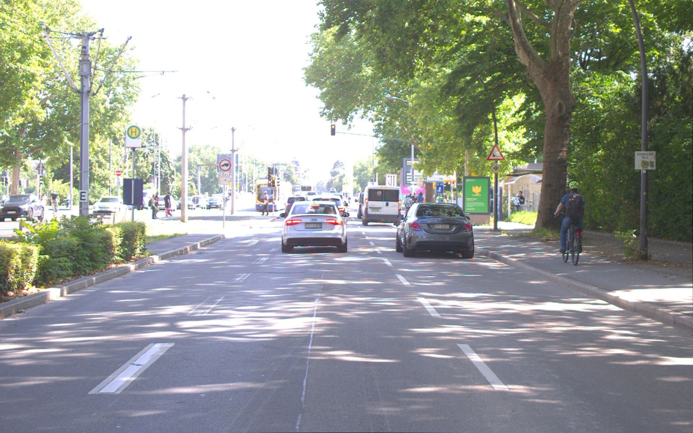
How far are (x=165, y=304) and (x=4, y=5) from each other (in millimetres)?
46514

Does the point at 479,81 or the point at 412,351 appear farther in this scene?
the point at 479,81

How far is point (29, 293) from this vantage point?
18570 millimetres

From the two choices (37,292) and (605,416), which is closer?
(605,416)

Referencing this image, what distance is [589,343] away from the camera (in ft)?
44.5

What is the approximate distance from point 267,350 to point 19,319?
5.27m

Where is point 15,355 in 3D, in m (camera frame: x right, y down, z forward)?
(-3.22, 1.40, 12.13)

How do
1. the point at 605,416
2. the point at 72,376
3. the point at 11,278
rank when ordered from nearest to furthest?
the point at 605,416
the point at 72,376
the point at 11,278

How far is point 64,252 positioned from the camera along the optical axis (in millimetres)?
20524

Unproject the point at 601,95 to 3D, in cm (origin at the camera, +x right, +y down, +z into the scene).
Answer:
(914, -412, 4387)

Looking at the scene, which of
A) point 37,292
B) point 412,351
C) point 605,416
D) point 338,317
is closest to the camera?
point 605,416

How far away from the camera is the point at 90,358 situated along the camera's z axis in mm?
11781

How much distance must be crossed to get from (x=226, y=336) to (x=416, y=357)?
259 cm

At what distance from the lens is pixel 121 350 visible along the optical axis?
40.7ft

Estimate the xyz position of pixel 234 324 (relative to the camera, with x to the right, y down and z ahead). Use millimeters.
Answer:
(-1325, 1345, 14940)

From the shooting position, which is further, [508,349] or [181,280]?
[181,280]

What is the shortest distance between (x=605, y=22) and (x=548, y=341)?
3045cm

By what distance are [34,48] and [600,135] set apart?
3196 centimetres

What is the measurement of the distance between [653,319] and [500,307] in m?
2.21

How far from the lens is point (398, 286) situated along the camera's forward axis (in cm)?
2189

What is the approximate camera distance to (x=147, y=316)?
16.1m

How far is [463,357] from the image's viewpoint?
1197cm

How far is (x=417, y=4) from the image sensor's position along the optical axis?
4169cm
